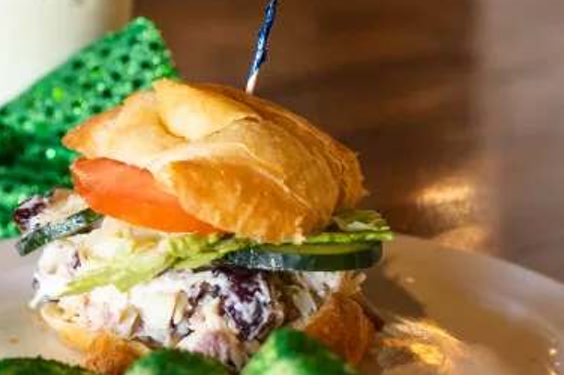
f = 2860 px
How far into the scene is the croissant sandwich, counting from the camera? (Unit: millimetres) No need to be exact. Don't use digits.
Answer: eight hundred thirty-one millimetres
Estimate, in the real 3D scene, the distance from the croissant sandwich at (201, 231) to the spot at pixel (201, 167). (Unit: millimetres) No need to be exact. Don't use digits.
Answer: twenty millimetres
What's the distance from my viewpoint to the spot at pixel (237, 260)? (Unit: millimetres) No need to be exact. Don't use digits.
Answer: eight hundred thirty-four millimetres
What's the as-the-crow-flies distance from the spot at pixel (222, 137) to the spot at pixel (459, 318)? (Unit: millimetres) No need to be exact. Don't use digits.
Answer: one hundred two millimetres
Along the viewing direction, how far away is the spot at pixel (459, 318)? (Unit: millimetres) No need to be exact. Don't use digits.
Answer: eight hundred eighty-four millimetres
